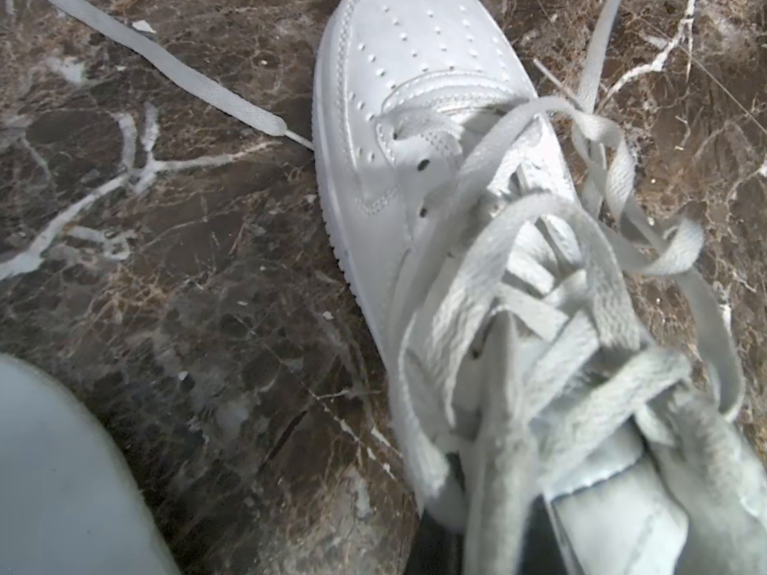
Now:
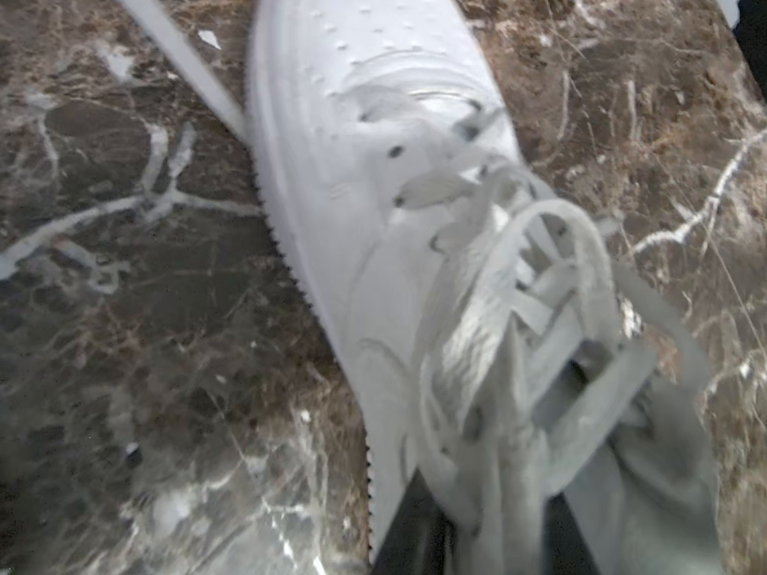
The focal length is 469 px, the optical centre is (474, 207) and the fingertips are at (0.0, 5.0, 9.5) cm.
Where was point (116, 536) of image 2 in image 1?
[191, 446]
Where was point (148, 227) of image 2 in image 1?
[140, 197]
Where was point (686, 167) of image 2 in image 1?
out of view
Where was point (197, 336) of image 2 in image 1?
[211, 274]
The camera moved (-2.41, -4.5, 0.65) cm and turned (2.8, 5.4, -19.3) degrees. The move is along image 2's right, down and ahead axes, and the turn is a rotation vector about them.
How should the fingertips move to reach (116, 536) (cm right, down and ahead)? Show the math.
Same point in image 1: (191, 446)
Lens distortion: small
Corrected for the turn = (191, 446) rotated by (-2.8, -5.4, 19.3) degrees = (45, 368)
Shift in y = 368 - 536 = -168 px
Pixels from centre = 368 - 207 = 161 px
Depth = (focal length * move down - pixels from centre * move ahead) / shift = (469 * (-4.5) - 161 * 0.65) / (-168) = (-2110.5 - 104.65) / (-168) = -2215.15 / (-168) = 13.2 cm
Right of the camera ≈ -10.1 cm
Down from the camera ≈ 8.7 cm
From the fingertips = (right, down, depth) - fingertips = (-10.1, 8.7, 13.2) - (0.0, 5.0, 9.5) = (-10.1, 3.7, 3.7) cm
Would the fingertips close on that exact spot? no
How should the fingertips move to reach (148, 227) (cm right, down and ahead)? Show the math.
Same point in image 1: (140, 197)
Lens distortion: small
Corrected for the turn = (140, 197) rotated by (-2.8, -5.4, 19.3) degrees = (92, 94)
Shift in y = 94 - 227 = -133 px
Pixels from centre = 94 - 207 = -113 px
Depth = (focal length * move down - pixels from centre * move ahead) / shift = (469 * (-4.5) - (-113) * 0.65) / (-133) = (-2110.5 - (-73.45)) / (-133) = -2037.05 / (-133) = 15.3 cm
Right of the camera = (x - centre x) * depth / focal length = (148 - 474) * 15.3 / 469 = -10.6 cm
Down from the camera = (y - centre y) * depth / focal length = (227 - 207) * 15.3 / 469 = 0.7 cm
From the fingertips = (right, down, depth) - fingertips = (-10.6, 0.7, 15.3) - (0.0, 5.0, 9.5) = (-10.6, -4.3, 5.8) cm
Would the fingertips close on that exact spot? no
